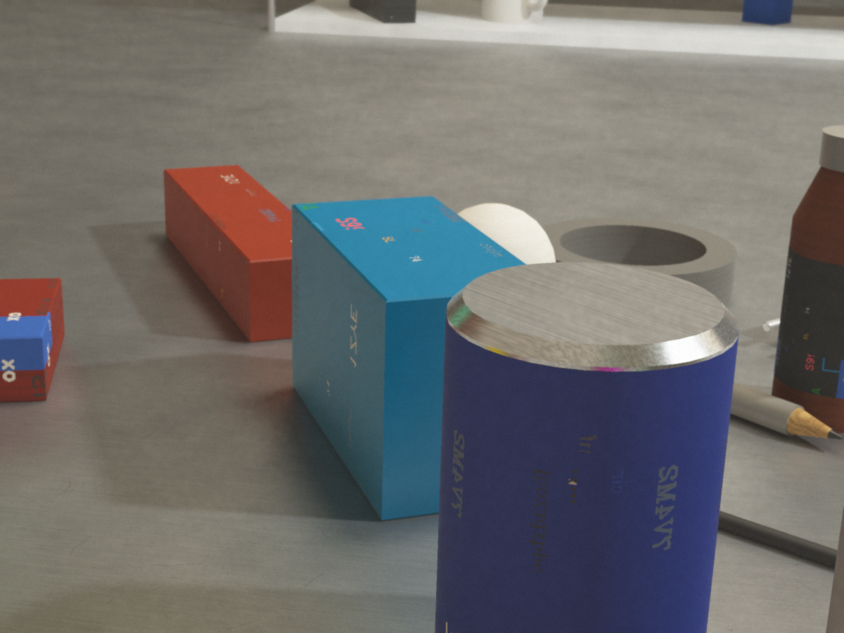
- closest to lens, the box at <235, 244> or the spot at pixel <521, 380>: the spot at pixel <521, 380>
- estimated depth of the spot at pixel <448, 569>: 36 centimetres
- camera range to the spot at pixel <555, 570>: 33 centimetres
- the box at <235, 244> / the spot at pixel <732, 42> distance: 105 centimetres
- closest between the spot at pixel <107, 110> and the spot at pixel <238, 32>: the spot at pixel <107, 110>
